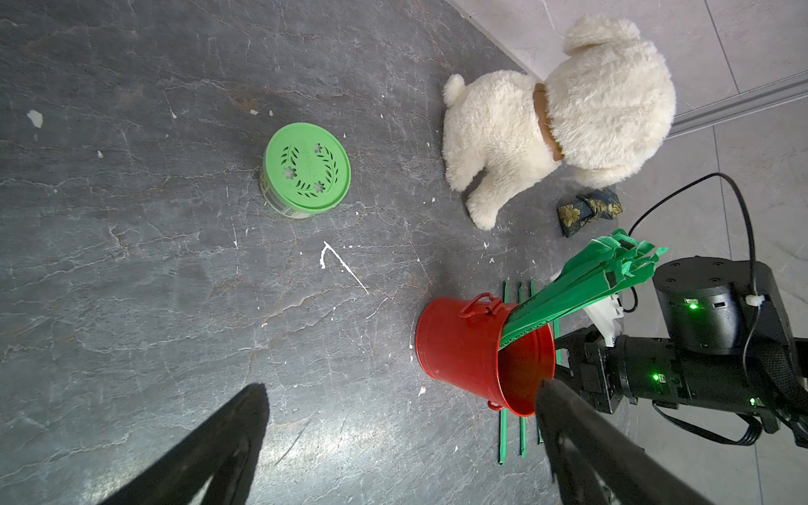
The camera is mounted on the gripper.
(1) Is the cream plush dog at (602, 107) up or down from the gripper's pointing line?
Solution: up
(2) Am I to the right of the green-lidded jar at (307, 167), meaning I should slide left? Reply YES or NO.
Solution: YES
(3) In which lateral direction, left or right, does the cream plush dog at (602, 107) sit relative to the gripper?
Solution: right
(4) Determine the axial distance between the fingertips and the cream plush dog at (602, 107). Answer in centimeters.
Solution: 22.6 centimeters
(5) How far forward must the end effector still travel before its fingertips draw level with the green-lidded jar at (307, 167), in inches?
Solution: 6.4 inches
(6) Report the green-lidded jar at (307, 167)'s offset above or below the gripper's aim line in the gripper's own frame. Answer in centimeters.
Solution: up by 3.6 centimeters
